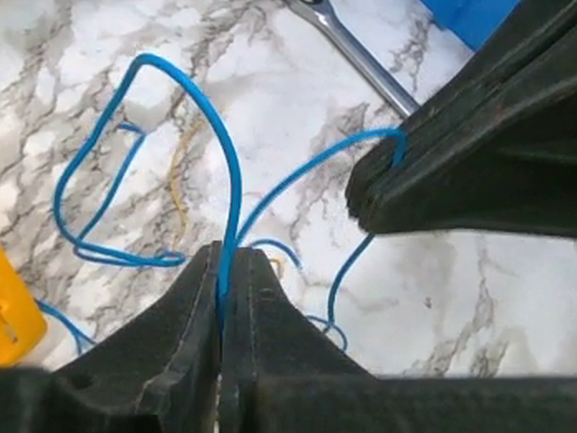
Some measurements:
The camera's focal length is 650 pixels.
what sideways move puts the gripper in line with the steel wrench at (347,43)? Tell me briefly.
3 inches to the right.
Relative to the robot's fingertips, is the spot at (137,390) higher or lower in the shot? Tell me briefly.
In the shot, the spot at (137,390) appears lower than the robot's fingertips.
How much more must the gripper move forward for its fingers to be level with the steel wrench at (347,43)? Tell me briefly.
The steel wrench at (347,43) is 12 inches ahead.
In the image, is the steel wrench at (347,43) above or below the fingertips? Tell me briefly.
In the image, the steel wrench at (347,43) is above the fingertips.
